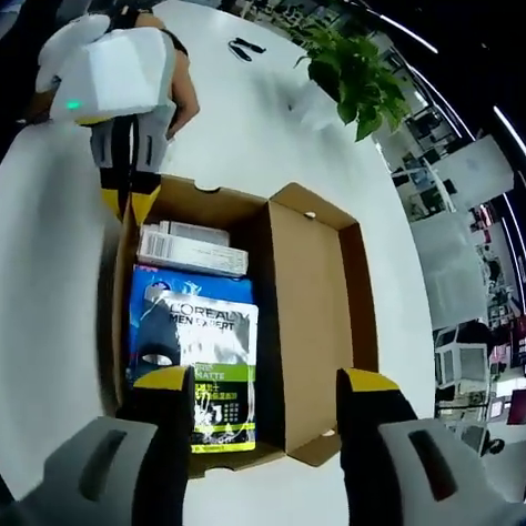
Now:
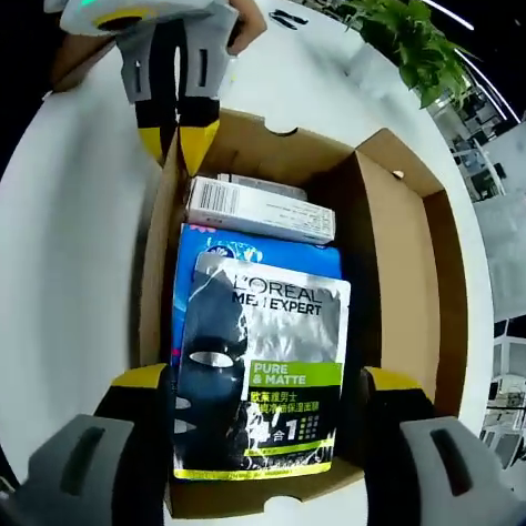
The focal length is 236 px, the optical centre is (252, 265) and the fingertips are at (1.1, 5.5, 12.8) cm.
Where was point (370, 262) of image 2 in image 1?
[273, 291]
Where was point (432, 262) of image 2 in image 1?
[343, 285]
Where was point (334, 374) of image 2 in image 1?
[248, 372]
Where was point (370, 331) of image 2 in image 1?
[273, 341]
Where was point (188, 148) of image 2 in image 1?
[137, 207]
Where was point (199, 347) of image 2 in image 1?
[148, 352]
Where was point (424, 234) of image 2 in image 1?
[336, 262]
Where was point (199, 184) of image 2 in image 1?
[145, 236]
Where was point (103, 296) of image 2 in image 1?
[77, 313]
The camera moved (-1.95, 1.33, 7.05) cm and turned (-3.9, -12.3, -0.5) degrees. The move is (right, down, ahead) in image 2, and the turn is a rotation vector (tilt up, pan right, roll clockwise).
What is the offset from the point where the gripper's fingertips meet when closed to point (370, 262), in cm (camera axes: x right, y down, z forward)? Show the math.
In image 1: (273, 291)
Lens distortion: too large to triangulate
Depth ≈ 17.0 cm
Right of the camera ≈ 9.3 cm
Down from the camera ≈ -0.2 cm
Offset = (right, down, depth) − fingertips = (9.3, -0.2, 17.0) − (1.1, 5.5, 12.8) = (8.2, -5.7, 4.2) cm
If I closed now, would that point be between the fingertips? no
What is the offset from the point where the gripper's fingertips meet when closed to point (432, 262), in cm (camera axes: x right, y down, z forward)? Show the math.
In image 1: (343, 285)
Lens distortion: too large to triangulate
Depth ≈ 22.7 cm
Right of the camera ≈ 22.0 cm
Down from the camera ≈ -0.4 cm
Offset = (right, down, depth) − fingertips = (22.0, -0.4, 22.7) − (1.1, 5.5, 12.8) = (20.9, -5.9, 9.9) cm
If I closed now, would that point be between the fingertips? no
